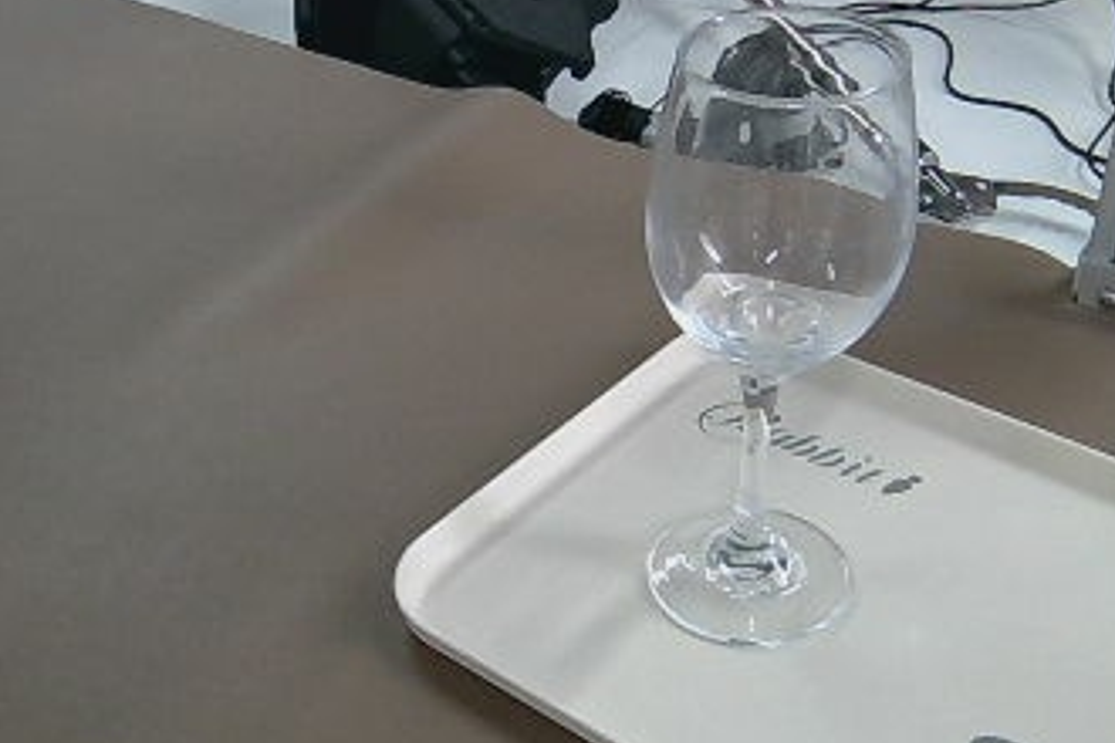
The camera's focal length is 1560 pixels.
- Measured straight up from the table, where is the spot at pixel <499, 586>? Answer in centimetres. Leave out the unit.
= 0.0
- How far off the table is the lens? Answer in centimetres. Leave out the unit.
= 38.3
